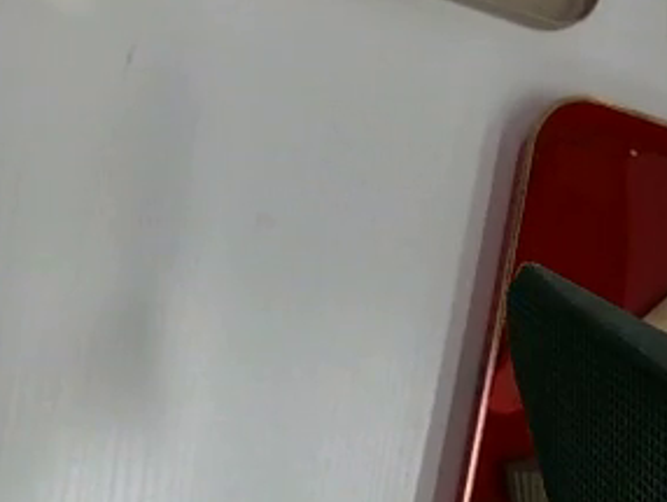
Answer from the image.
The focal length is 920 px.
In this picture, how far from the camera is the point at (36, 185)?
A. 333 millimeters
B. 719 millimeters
A

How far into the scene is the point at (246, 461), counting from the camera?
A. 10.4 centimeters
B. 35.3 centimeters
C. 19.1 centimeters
B

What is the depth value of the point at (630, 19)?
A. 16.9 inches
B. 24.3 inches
A

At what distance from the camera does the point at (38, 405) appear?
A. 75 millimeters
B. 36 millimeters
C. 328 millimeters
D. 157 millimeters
C

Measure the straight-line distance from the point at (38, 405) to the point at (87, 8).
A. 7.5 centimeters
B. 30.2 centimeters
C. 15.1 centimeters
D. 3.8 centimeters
C

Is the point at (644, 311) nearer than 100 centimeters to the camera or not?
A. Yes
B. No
A

